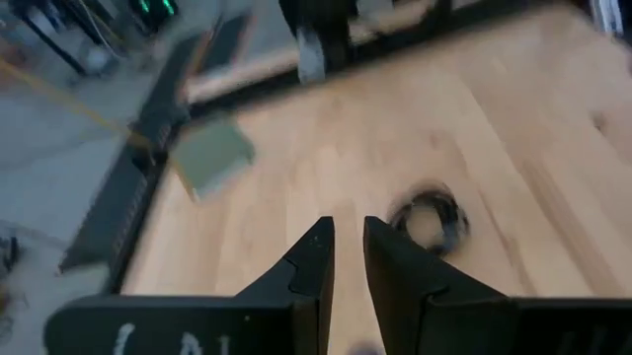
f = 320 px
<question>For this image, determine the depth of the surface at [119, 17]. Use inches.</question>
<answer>153.9 inches</answer>
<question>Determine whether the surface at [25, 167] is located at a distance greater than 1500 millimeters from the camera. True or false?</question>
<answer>true</answer>
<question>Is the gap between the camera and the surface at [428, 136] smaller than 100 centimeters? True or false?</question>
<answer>true</answer>
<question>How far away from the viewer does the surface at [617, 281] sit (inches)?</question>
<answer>10.3 inches</answer>
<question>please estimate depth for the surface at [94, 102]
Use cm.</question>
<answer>343.7 centimeters</answer>
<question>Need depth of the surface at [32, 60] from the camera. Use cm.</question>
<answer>477.6 centimeters</answer>
